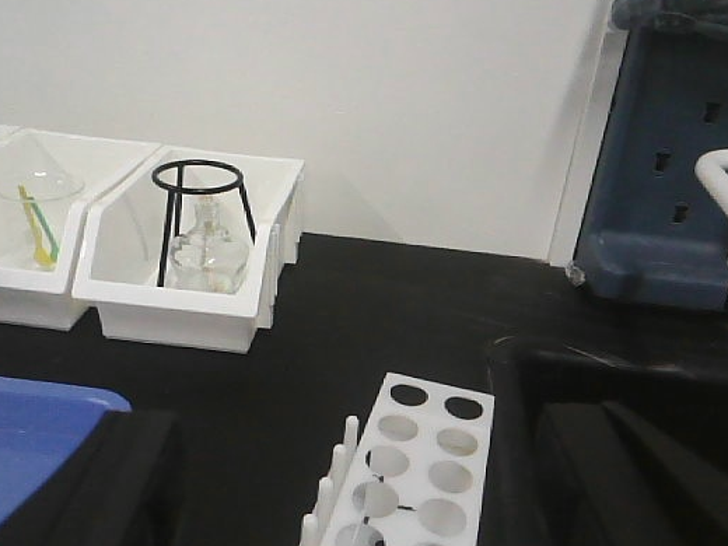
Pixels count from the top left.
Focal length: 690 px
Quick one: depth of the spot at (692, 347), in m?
0.670 meters
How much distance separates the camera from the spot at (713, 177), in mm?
549 millimeters
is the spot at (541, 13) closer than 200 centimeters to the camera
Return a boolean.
True
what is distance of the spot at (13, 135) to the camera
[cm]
73.6 centimeters
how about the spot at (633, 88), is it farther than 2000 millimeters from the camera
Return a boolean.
False
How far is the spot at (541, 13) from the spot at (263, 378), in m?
0.455 meters
